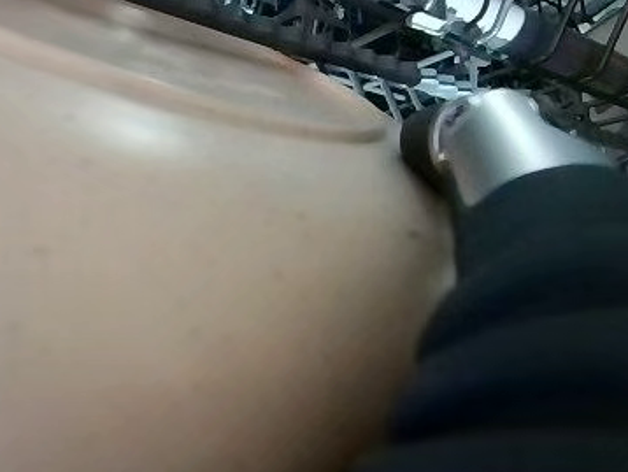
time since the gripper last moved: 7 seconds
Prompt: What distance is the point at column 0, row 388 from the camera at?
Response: It's about 6 cm away.

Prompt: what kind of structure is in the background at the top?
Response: a dark wire rack

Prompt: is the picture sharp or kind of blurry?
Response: kind of blurry

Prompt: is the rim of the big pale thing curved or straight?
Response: it's curved

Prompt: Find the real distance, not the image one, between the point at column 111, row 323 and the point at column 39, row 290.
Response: About 1 cm, straight-line.

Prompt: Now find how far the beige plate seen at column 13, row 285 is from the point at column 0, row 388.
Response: Roughly 1 cm.

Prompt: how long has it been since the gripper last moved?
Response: it's been 7 seconds since the gripper last moved.

